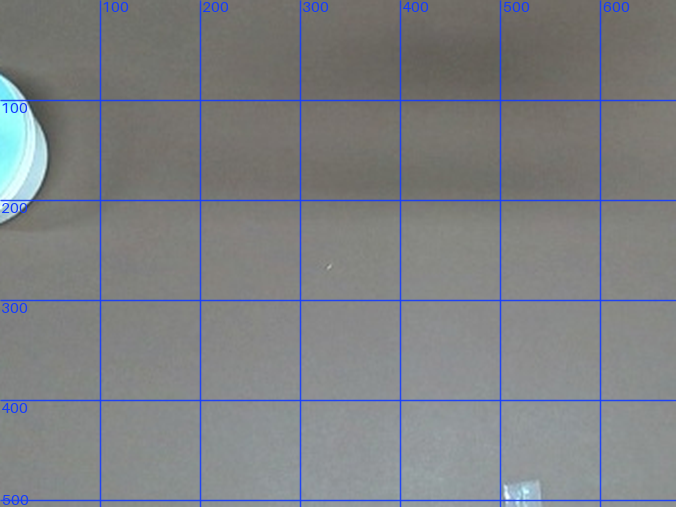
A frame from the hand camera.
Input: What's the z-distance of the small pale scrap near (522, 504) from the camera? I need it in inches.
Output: roughly 20.0 inches
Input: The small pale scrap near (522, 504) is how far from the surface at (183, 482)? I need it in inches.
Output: roughly 8.9 inches
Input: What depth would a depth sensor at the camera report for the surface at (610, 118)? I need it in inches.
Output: roughly 21.3 inches
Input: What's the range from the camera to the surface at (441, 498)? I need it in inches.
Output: roughly 20.3 inches
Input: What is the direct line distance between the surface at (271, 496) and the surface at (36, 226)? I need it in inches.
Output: roughly 10.0 inches
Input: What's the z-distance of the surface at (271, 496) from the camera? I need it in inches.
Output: roughly 20.7 inches
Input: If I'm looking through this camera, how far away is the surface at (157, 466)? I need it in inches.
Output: roughly 21.2 inches
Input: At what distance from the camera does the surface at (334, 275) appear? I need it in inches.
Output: roughly 21.5 inches
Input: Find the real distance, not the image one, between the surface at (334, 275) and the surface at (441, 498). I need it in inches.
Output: roughly 6.6 inches
